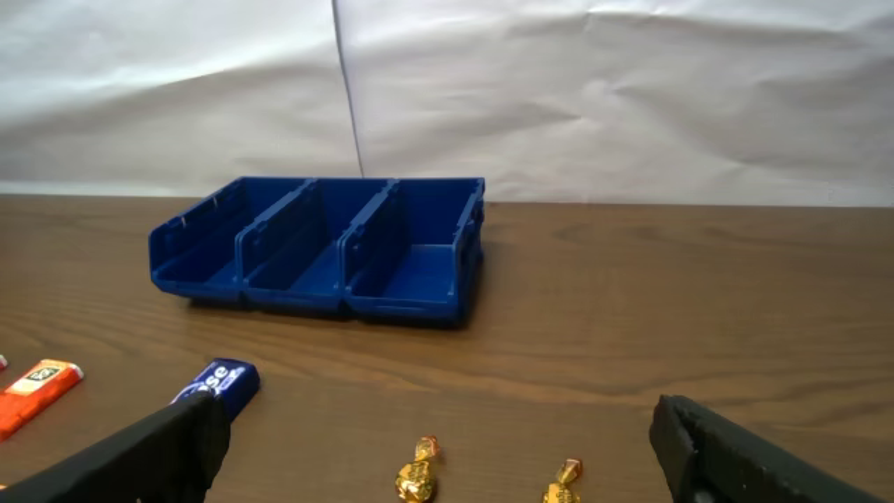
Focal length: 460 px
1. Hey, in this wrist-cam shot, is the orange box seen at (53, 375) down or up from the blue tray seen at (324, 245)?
down
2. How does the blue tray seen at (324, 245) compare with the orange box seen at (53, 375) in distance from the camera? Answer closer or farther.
farther
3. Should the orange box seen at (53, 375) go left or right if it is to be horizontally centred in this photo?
right
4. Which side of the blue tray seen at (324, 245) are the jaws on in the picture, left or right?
right
